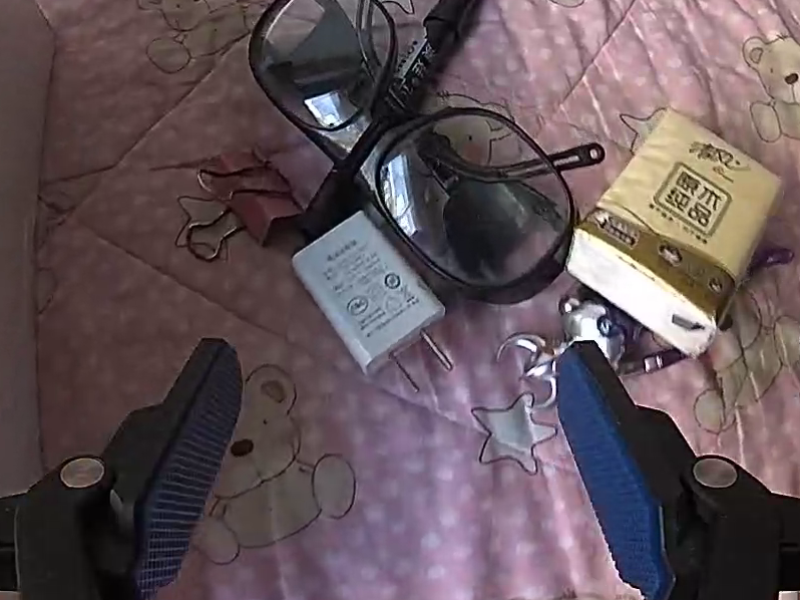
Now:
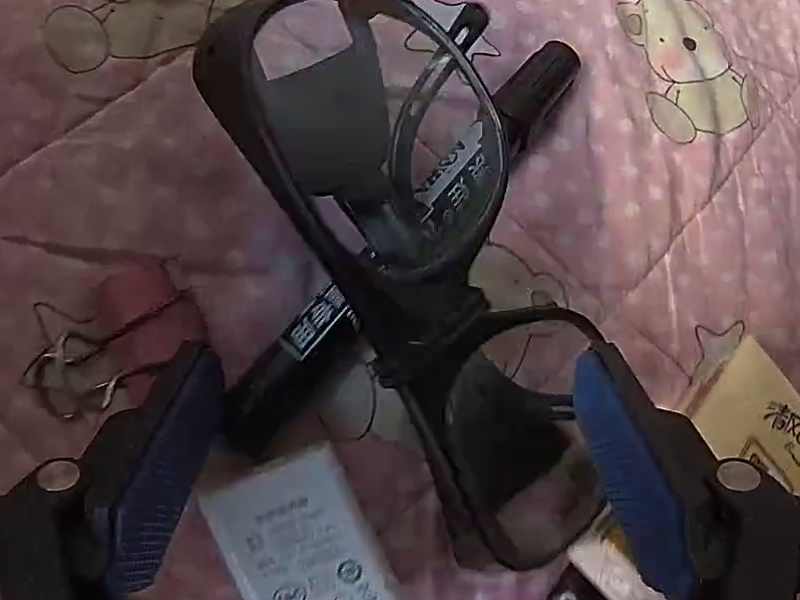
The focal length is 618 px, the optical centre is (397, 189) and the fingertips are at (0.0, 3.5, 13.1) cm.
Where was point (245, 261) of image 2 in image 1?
[299, 140]
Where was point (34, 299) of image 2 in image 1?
[176, 196]
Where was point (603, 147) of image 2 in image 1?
[514, 23]
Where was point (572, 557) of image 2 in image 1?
[571, 270]
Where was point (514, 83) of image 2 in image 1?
[442, 2]
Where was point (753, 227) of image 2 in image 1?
[654, 45]
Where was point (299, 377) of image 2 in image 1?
[343, 186]
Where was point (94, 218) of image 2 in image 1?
[204, 143]
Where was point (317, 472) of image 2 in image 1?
[359, 222]
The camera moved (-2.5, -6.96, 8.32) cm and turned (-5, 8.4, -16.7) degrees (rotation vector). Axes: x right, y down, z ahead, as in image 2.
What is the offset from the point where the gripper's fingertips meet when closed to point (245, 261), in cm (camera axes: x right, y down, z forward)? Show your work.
Same point in image 1: (299, 140)
Lens distortion: small
Corrected for the turn = (299, 140) rotated by (5, -8.4, 16.7) degrees = (230, 42)
Parallax in y = 42 - 261 = -219 px
Pixels from centre = 42 - 189 = -147 px
Depth = (focal length × move down - pixels from centre × move ahead) / parallax = (618 × (-6.96) - (-147) × 8.32) / (-219) = (-4301.28 - (-1223.04)) / (-219) = -3078.24 / (-219) = 14.1 cm
Right of the camera = (x - centre x) × depth / focal length = (245 - 397) × 14.1 / 618 = -3.5 cm
Down from the camera = (y - centre y) × depth / focal length = (261 - 189) × 14.1 / 618 = 1.6 cm
From the fingertips = (right, down, depth) - fingertips = (-3.5, 1.6, 14.1) - (0.0, 3.5, 13.1) = (-3.5, -1.9, 1.0) cm
Between the fingers? no
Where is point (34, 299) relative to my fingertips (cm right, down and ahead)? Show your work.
Same point in image 1: (176, 196)
Lens distortion: too large to triangulate
Depth ≈ 12.2 cm
Right of the camera ≈ -8.3 cm
Down from the camera ≈ 2.5 cm
From the fingertips = (right, down, depth) - fingertips = (-8.3, 2.5, 12.2) - (0.0, 3.5, 13.1) = (-8.3, -1.0, -0.9) cm
Between the fingers? no
